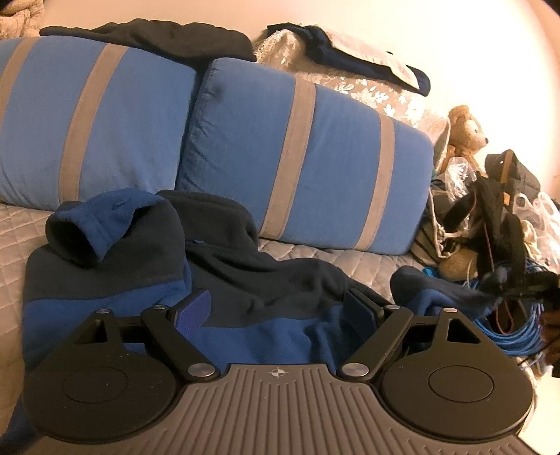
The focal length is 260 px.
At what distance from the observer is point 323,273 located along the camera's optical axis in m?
0.369

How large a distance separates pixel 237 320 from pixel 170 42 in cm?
47.5

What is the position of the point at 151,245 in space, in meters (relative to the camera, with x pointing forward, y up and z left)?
(0.236, -0.012, 0.130)

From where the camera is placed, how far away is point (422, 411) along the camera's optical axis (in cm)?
4.2

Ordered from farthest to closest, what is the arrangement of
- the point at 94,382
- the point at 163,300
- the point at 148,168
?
1. the point at 148,168
2. the point at 163,300
3. the point at 94,382

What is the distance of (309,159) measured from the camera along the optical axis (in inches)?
17.49

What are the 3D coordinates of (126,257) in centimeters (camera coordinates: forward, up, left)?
(22.9, -2.5, 15.8)

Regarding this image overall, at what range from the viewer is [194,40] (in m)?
0.370

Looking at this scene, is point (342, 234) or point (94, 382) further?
point (342, 234)

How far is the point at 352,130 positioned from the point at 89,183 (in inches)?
18.84

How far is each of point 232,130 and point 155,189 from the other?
0.511ft

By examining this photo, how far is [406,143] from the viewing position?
20.23 inches

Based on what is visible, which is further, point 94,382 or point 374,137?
point 374,137

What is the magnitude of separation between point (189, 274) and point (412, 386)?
11.35 inches

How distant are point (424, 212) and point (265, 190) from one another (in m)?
0.419

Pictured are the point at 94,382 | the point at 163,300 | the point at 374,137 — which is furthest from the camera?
the point at 374,137

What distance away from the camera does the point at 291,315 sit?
1.048 ft

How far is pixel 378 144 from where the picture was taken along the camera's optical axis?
0.487 metres

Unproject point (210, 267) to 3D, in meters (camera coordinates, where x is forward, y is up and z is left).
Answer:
(0.327, -0.046, 0.092)

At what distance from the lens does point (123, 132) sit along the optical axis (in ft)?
1.061

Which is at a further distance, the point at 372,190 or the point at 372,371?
the point at 372,190

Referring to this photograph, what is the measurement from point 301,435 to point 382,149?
541 mm

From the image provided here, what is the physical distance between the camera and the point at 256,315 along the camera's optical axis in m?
0.305
